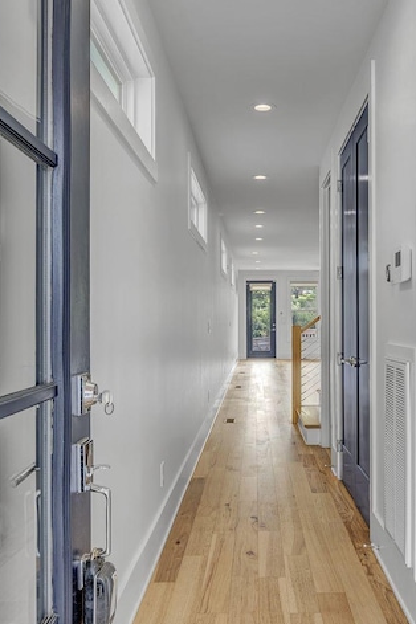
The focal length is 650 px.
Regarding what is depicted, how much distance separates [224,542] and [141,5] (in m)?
2.40

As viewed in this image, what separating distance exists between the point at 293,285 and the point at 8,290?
16.2 meters

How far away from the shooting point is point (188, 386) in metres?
4.52

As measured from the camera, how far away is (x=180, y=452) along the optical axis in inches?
153

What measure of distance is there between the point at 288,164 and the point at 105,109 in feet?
13.6

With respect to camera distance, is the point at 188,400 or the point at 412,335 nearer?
the point at 412,335

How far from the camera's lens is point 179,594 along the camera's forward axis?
8.33ft

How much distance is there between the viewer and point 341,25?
3028 millimetres

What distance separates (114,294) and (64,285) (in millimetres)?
1115

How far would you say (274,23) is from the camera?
3022mm

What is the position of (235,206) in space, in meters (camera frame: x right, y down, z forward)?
(0.35, -1.30, 8.03)

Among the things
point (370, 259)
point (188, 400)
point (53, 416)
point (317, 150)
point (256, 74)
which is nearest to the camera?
point (53, 416)

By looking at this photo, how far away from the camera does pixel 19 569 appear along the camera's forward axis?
0.91 meters

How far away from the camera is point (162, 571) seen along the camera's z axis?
2769 mm

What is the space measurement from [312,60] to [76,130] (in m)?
2.73

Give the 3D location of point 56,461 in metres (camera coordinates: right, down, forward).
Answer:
(-0.22, 0.21, 0.96)

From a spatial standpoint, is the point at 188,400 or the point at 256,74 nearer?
the point at 256,74

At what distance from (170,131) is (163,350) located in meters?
1.20

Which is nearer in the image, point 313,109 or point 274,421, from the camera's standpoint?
point 313,109

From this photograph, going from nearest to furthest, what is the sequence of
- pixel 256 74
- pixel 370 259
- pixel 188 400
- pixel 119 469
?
pixel 119 469 → pixel 370 259 → pixel 256 74 → pixel 188 400

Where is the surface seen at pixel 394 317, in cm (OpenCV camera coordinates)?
(76, 2, 262)

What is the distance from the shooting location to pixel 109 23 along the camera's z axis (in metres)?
2.36

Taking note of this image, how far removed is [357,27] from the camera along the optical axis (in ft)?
9.97
